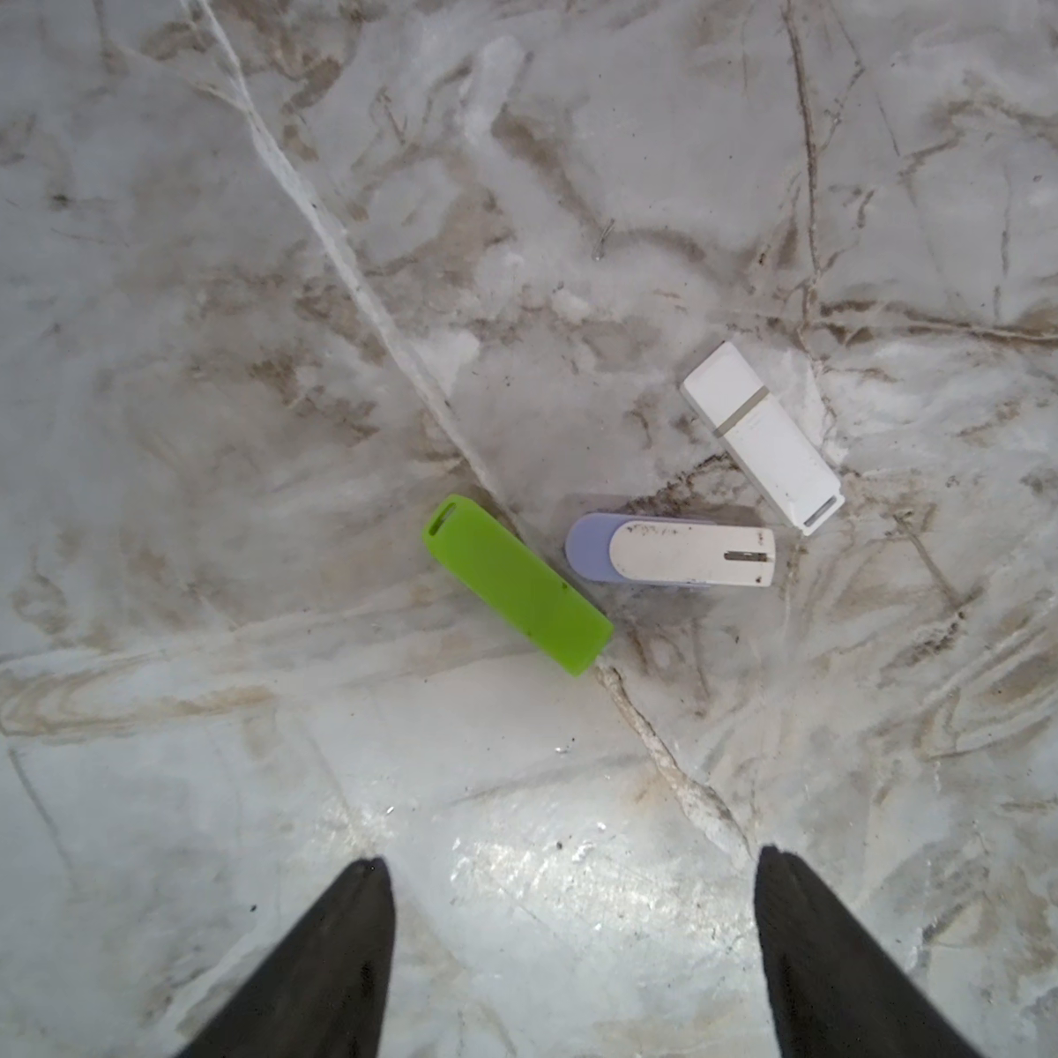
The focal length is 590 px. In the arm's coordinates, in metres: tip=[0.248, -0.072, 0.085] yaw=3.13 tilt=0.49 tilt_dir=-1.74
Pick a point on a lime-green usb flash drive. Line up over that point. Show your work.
Lime-green usb flash drive: at (477, 548)
Where the gripper would land: (555, 739)
Error right in the picture ≈ -0.022 m
Error up in the picture ≈ 0.052 m
Picture right, in the arm's axes = (cos(yaw), sin(yaw)) = (cos(3.13), sin(3.13)) = (-1.000, 0.012)
Picture up, in the arm's axes = (-sin(yaw), cos(yaw)) = (-0.012, -1.000)
Move = error right × picture right + error up × picture up = -0.022 × (-1.000, 0.012) + 0.052 × (-0.012, -1.000) = (0.021, -0.052) m
Target = tip + move = (0.248, -0.072) + (0.021, -0.052) = (0.269, -0.124) m
Length of the move = √(0.021² + (-0.052)²) = 0.056 m
Lined up before moving (within 0.02 m)? 0.056 ≥ 0.02, so no
